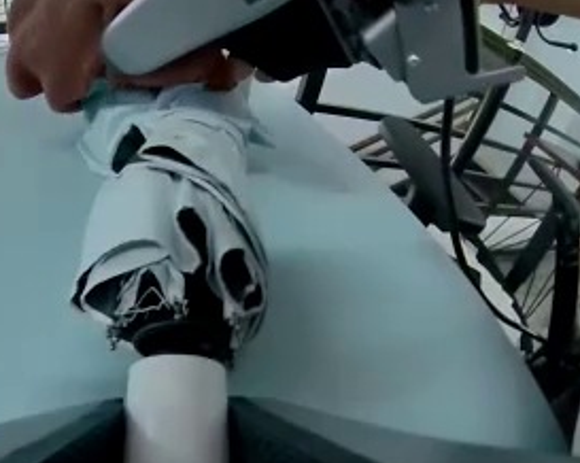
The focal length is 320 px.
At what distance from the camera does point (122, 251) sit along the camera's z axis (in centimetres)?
9.0

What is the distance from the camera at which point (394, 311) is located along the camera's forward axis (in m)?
0.204

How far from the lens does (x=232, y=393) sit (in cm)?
12.6

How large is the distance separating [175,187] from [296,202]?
164mm

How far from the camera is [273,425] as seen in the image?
0.081m

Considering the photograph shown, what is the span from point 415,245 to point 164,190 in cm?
22.7

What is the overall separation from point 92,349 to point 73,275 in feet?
0.148

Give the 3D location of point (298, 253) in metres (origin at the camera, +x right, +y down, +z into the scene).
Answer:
(0.006, 0.014, 0.213)

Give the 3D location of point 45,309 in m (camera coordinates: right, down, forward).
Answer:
(-0.108, 0.037, 0.115)

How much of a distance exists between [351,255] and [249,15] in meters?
0.168

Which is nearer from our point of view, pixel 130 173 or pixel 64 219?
pixel 130 173

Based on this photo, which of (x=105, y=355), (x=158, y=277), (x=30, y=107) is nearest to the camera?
(x=158, y=277)

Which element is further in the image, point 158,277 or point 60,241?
point 60,241

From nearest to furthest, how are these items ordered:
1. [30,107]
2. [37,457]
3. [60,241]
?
[37,457] → [60,241] → [30,107]

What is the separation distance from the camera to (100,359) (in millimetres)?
110

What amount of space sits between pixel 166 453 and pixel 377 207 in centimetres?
26.7

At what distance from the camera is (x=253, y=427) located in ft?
0.263

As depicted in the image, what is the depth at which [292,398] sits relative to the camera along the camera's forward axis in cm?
13.6

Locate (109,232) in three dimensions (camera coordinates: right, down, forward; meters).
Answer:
(-0.056, 0.000, 0.090)

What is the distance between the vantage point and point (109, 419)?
0.238ft

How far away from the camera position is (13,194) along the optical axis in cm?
15.8

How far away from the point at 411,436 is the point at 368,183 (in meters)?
0.242

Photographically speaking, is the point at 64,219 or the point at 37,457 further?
the point at 64,219
